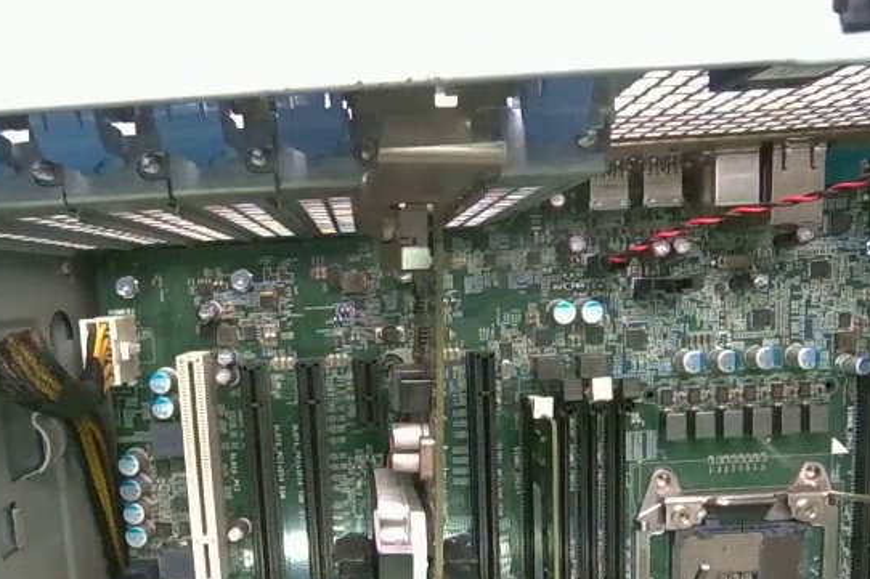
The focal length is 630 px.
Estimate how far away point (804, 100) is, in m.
0.15
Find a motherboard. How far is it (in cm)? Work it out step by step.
Position in the image: (654, 412)
Endpoints: (118, 433), (854, 445)
Size in the image = sqrt((854 - 118)^2 + (445 - 433)^2) = 736 px
Actual size: about 27.3 cm
Distance from the camera = focal length * actual size / size in the image = 630 * 27.3 / 736 = 23.4 cm
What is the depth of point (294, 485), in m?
0.23
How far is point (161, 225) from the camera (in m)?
0.16
